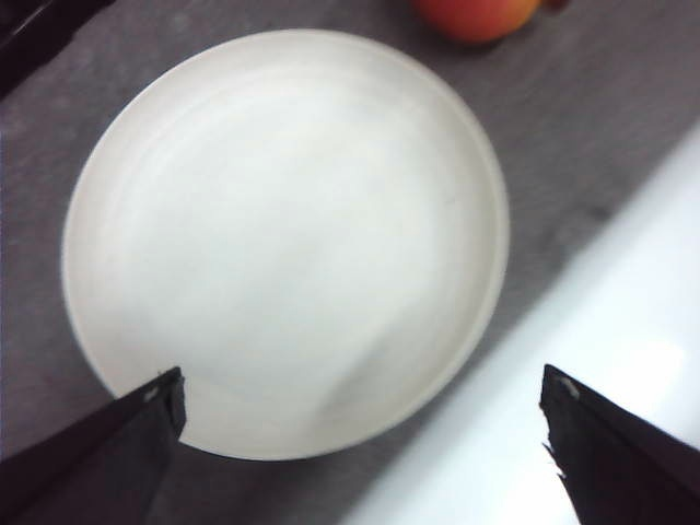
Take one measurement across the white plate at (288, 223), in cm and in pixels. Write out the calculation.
Real size ≈ 20.3 cm
Edge pixels: (112, 124), (463, 362)
Size in pixels = √((463 - 112)² + (362 - 124)²) = 424 px
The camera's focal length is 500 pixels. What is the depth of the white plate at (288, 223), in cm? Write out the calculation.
Distance from the camera = focal length × real size / size in pixels = 500 × 20.3 / 424 = 23.9 cm
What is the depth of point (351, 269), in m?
0.24
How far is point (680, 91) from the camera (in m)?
0.27
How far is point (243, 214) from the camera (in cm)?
25.5
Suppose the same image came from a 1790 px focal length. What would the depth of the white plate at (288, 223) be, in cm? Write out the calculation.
Distance from the camera = focal length × real size / size in pixels = 1790 × 20.3 / 424 = 85.7 cm
